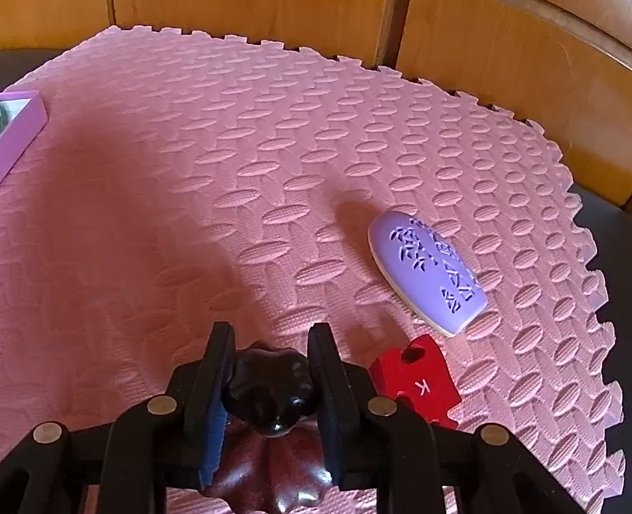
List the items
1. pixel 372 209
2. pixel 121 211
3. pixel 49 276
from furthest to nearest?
pixel 372 209, pixel 121 211, pixel 49 276

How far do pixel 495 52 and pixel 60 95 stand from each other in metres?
0.448

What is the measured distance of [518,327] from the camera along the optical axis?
196mm

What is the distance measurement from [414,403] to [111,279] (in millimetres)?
155

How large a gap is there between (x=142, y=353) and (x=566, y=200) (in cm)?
34.4

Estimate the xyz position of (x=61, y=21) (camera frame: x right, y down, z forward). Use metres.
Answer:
(-0.394, -0.372, 0.412)

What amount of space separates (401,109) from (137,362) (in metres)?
0.299

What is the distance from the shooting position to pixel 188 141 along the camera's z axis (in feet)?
0.824

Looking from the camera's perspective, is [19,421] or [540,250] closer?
[19,421]

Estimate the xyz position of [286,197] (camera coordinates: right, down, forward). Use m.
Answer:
(-0.018, -0.036, 0.230)

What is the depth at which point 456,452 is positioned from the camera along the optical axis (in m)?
0.074

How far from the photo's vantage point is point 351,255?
0.688 feet

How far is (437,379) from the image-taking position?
153mm

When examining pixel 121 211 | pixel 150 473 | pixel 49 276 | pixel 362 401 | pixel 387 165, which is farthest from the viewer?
pixel 387 165

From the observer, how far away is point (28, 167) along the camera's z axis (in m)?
0.210

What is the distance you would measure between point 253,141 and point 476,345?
199 mm

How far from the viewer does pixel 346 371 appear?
0.102 m

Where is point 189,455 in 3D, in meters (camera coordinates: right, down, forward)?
(-0.025, 0.042, 0.068)

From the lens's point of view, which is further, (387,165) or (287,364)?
(387,165)

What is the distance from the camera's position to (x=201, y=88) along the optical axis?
0.986ft

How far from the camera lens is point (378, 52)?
378 mm

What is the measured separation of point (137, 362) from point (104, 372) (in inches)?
0.65

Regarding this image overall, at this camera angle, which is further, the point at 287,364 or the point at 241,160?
the point at 241,160
